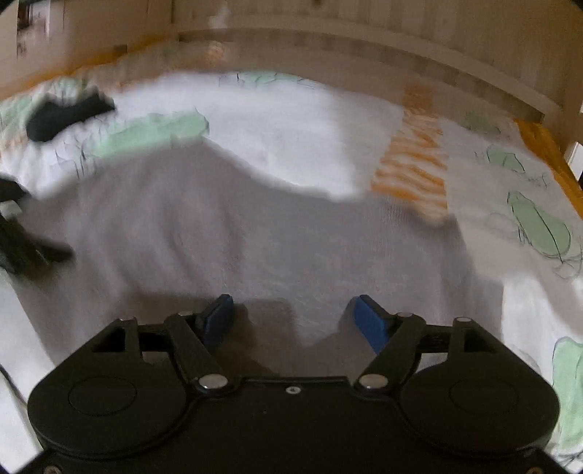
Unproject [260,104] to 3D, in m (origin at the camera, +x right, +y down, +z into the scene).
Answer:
(-0.069, -0.269, 0.494)

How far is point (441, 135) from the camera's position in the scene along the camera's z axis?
0.48m

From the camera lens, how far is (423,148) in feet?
1.27

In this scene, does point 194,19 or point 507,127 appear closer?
point 507,127

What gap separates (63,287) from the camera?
14.3cm

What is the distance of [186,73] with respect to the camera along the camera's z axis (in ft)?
2.52

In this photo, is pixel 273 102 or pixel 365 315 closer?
pixel 365 315

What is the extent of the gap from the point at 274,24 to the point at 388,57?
48.8cm

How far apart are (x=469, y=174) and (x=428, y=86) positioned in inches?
25.23

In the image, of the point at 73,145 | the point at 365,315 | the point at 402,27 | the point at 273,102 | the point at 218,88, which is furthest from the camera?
the point at 402,27

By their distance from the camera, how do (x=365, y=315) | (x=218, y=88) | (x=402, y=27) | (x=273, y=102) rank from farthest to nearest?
(x=402, y=27) → (x=218, y=88) → (x=273, y=102) → (x=365, y=315)

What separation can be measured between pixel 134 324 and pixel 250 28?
1.27m

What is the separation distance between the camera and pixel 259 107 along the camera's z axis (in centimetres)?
48.6

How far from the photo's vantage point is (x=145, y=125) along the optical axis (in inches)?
16.97

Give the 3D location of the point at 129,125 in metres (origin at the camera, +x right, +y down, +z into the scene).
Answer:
(-0.325, -0.224, 0.427)

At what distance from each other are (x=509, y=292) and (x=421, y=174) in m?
0.20

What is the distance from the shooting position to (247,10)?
0.88 meters

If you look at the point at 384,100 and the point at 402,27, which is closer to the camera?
the point at 384,100

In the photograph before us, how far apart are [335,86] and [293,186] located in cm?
54.1

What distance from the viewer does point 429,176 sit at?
12.84 inches

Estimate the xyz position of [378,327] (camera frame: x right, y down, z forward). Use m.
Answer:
(0.034, 0.036, 0.103)

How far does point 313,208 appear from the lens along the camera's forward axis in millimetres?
191

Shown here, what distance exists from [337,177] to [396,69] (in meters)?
0.81
